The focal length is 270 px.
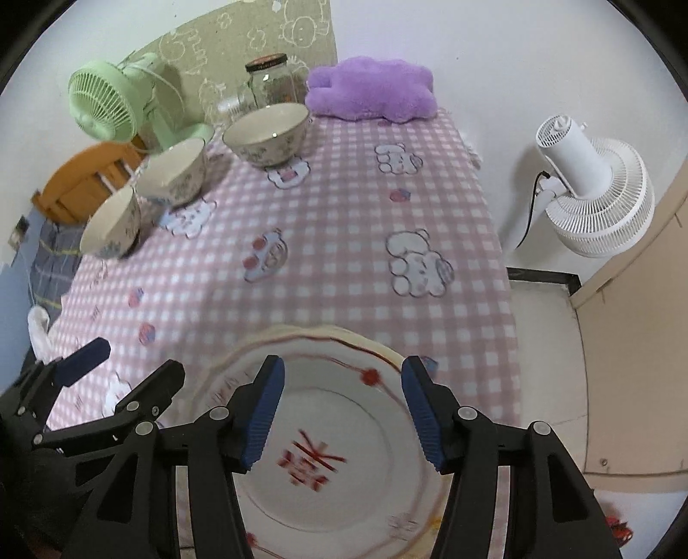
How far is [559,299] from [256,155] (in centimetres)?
129.5

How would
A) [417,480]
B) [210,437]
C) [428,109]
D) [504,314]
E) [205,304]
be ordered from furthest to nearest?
[428,109] > [205,304] > [504,314] > [417,480] > [210,437]

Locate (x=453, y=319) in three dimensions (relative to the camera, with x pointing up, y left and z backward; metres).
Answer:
(-0.022, -0.099, -0.222)

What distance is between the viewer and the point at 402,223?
0.899 ft

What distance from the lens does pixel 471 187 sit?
29.2cm

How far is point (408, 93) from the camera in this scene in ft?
1.077

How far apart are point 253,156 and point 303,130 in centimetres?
7.4

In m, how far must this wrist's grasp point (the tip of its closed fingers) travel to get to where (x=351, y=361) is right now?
0.035

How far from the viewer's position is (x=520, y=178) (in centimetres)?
53.1

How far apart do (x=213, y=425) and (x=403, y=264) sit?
220 mm

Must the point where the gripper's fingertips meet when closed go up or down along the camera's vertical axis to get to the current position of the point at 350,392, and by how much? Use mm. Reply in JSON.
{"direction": "down", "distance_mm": 29}

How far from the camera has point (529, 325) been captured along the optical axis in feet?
2.951

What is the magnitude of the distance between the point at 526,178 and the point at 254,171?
652 mm

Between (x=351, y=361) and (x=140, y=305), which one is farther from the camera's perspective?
(x=140, y=305)

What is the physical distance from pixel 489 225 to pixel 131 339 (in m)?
0.451

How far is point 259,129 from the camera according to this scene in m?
0.332

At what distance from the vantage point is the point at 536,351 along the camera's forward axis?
849mm

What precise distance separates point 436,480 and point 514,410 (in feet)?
0.346

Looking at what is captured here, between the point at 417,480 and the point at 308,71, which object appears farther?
the point at 308,71

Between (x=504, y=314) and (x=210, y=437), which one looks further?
(x=504, y=314)

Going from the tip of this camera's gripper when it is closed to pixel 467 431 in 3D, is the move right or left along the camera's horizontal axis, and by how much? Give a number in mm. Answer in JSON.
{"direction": "right", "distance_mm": 37}

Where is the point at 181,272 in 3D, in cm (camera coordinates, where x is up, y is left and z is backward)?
(2.7, 19.6, -28.0)

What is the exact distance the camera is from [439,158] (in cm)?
32.2

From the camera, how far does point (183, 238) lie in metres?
0.306

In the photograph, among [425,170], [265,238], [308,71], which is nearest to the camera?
[265,238]

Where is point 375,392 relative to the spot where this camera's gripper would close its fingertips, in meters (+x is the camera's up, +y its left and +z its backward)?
(-0.025, -0.020, -0.030)

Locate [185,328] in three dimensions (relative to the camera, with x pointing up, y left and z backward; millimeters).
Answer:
(-36, 167, -246)
